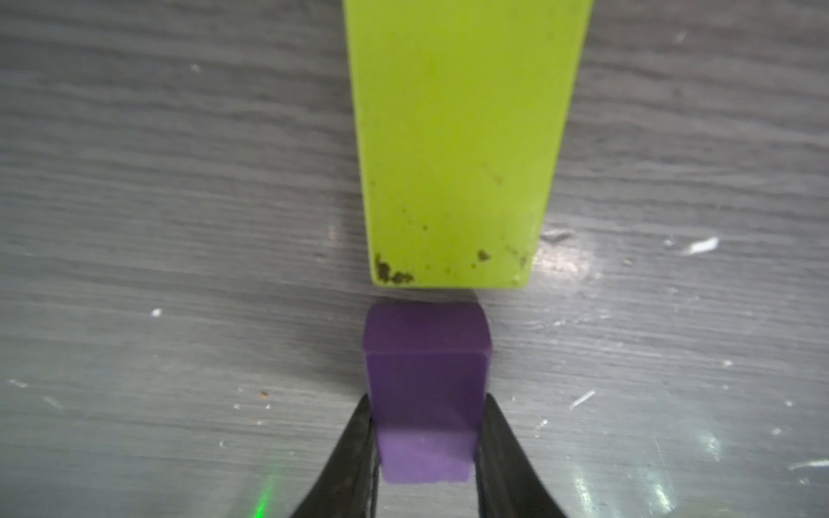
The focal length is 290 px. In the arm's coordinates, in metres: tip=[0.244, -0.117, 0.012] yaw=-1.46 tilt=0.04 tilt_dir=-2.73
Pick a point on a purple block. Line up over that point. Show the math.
Purple block: at (433, 427)
Going straight down, the gripper lands at: (423, 412)
Error right in the image: about 0.002 m
Error up in the image: about 0.012 m (measured parallel to the ground, though from here the point appears below the landing spot)
Image right, in the arm's axes = (cos(yaw), sin(yaw)) = (cos(-1.46), sin(-1.46)) = (0.111, -0.994)
Image up, in the arm's axes = (-sin(yaw), cos(yaw)) = (0.994, 0.111)
Move = error right * image right + error up * image up = 0.002 * (0.111, -0.994) + 0.012 * (0.994, 0.111) = (0.012, -0.001) m
Goal = tip + move = (0.244, -0.117) + (0.012, -0.001) = (0.256, -0.118) m
Distance to move = sqrt(0.012^2 + (-0.001)^2) = 0.012 m
Already lined up (within 0.02 m)? 0.012 < 0.02, so yes
